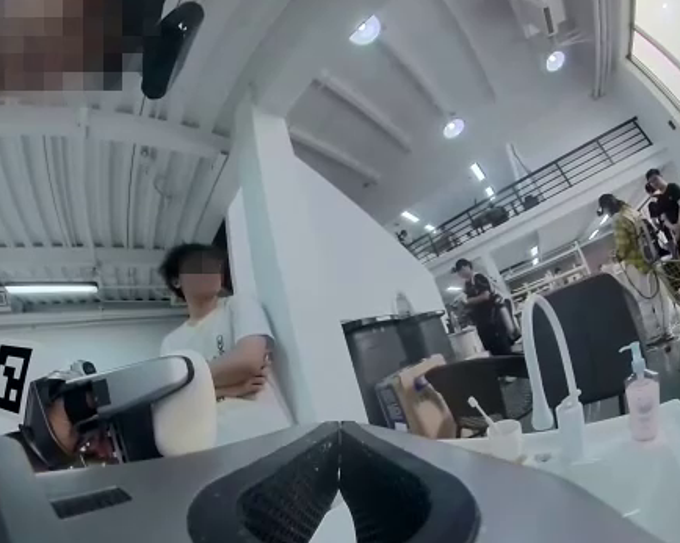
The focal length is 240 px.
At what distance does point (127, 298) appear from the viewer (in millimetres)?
3036

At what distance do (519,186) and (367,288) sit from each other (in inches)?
199.25

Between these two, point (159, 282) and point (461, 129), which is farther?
point (461, 129)

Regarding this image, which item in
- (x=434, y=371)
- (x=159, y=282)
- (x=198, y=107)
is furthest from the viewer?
(x=159, y=282)

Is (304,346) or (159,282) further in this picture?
(159,282)

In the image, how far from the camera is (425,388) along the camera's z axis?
1100 mm

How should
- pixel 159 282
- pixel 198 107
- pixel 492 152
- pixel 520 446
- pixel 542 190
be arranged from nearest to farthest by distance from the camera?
pixel 520 446, pixel 198 107, pixel 159 282, pixel 542 190, pixel 492 152

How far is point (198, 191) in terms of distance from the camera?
1914 mm

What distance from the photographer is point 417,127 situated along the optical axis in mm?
5599

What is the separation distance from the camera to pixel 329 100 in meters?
4.596

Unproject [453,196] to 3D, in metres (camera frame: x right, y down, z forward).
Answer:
(3.055, -2.100, 6.098)

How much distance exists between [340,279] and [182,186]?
70.09 inches

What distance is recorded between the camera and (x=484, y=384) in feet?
2.511

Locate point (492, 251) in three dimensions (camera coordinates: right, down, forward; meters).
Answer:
(3.562, -0.561, 5.071)

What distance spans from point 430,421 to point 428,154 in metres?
6.611

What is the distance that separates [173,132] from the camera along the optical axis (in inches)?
52.58

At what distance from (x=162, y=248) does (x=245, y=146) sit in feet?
6.804

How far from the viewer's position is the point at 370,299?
2729 mm

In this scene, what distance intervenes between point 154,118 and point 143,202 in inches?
35.59

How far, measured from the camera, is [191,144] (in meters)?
1.411

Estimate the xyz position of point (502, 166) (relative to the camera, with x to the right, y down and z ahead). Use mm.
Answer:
(3993, -2727, 5162)

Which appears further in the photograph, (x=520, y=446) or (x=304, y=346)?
(x=304, y=346)

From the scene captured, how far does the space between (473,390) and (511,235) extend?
532.4cm
